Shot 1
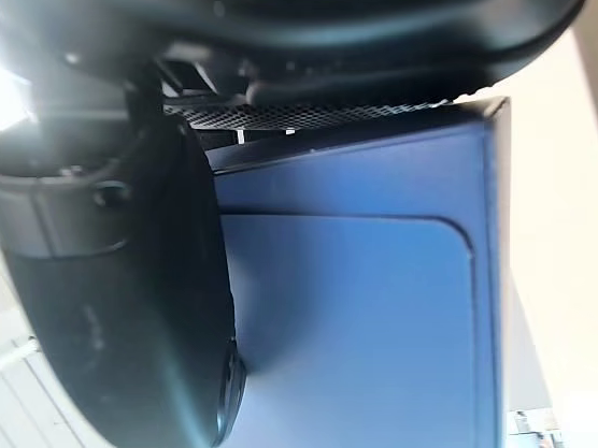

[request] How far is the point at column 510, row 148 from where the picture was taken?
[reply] 6.6 cm.
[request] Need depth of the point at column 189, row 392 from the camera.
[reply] 6.8 cm.
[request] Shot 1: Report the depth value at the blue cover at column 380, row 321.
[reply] 7.2 cm.
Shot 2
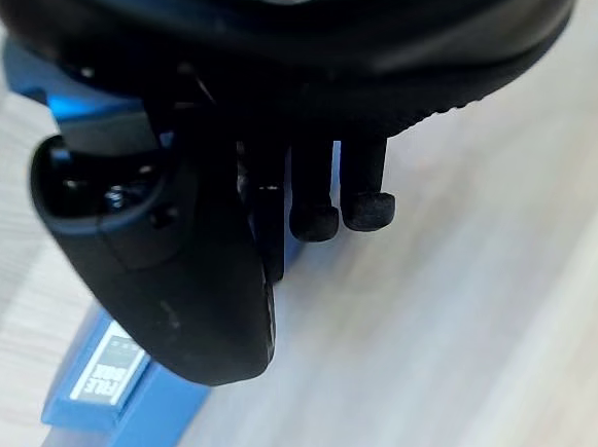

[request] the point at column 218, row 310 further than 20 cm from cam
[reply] No.
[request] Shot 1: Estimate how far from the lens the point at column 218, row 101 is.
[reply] 6.6 cm.
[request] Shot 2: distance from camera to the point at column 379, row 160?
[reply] 11.3 cm.
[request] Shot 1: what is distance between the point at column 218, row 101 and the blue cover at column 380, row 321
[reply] 5.8 cm.
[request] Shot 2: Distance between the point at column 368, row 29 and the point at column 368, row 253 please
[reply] 10.4 cm.
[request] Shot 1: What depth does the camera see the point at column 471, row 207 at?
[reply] 5.7 cm.
